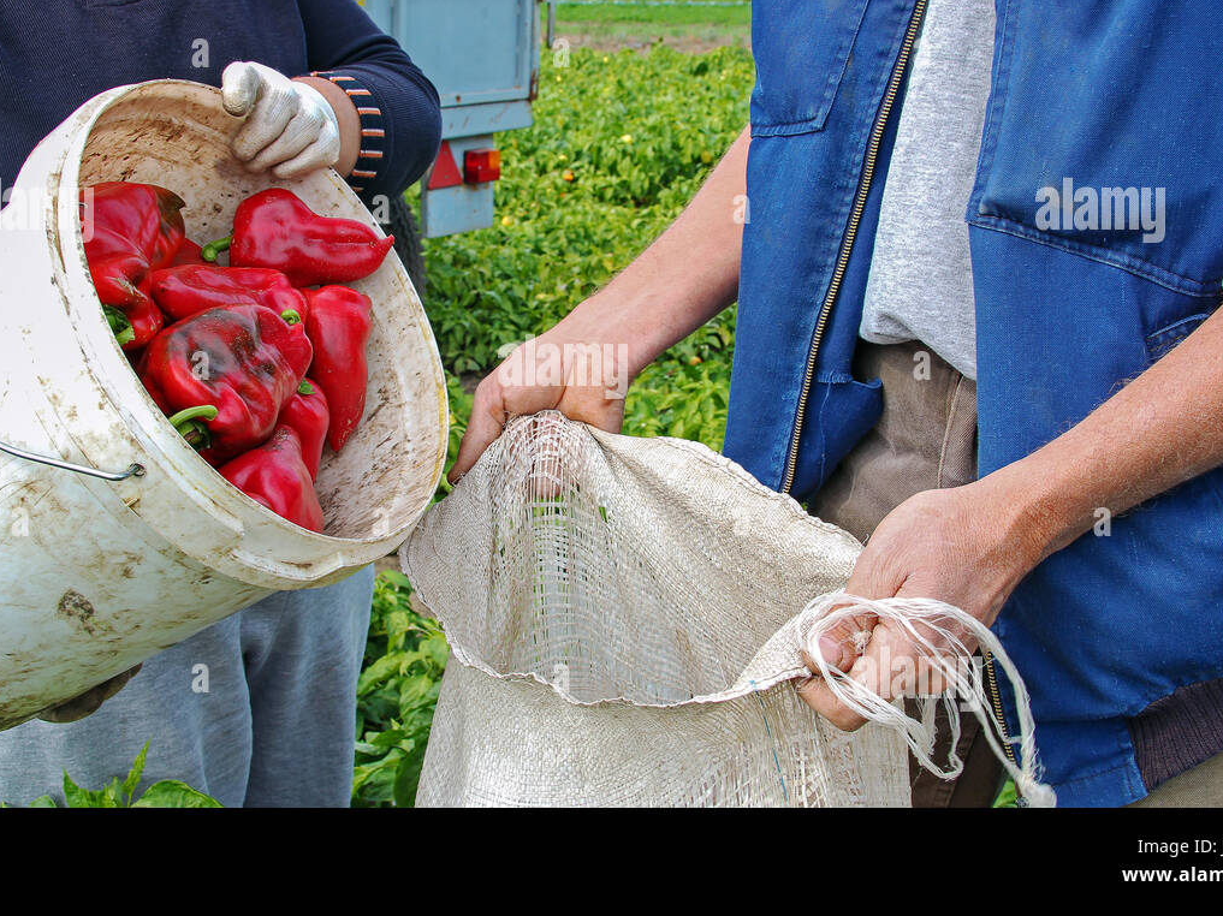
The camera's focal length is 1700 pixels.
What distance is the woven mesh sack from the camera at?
about 1.29 meters

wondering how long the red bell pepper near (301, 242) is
about 0.13 meters

